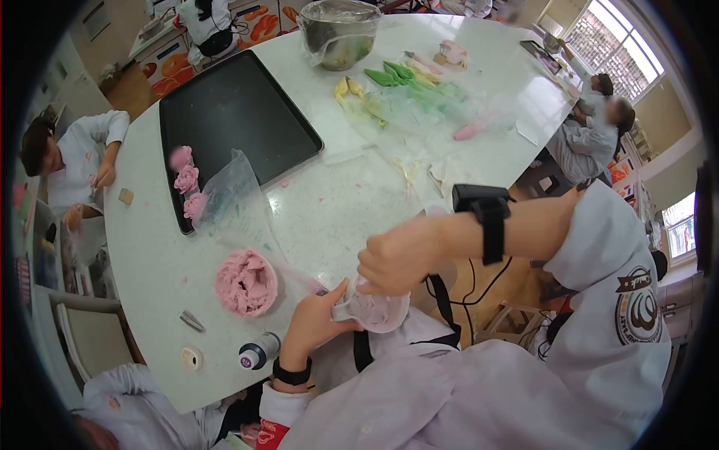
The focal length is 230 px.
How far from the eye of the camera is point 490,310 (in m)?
1.303

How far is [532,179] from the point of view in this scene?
4.950 feet

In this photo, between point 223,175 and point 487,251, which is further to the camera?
point 223,175

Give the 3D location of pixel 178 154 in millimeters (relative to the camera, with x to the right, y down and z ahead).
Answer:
(-472, -166, 433)

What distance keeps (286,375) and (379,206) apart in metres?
0.375

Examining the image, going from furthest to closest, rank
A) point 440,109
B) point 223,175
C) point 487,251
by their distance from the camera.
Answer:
point 440,109
point 223,175
point 487,251

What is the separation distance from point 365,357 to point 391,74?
758 mm

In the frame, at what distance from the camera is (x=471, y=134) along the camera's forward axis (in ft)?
1.918

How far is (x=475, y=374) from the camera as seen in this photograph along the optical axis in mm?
170

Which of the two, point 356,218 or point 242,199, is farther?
point 356,218

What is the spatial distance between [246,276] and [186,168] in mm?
314

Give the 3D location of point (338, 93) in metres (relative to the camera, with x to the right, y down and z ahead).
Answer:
(-0.067, -0.342, 0.562)

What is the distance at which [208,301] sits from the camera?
1.269 ft

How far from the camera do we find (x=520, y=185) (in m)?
1.675

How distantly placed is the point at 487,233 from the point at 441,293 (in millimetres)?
394

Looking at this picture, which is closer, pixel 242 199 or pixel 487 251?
pixel 487 251

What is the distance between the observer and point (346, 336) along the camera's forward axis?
457 mm

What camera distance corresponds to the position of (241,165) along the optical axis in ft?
1.360

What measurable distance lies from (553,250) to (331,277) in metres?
0.379

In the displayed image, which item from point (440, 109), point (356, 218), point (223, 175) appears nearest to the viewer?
point (223, 175)

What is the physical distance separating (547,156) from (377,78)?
5.185 feet

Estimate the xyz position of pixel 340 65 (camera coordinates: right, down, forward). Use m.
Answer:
(-0.068, -0.474, 0.596)

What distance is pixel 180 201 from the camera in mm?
418
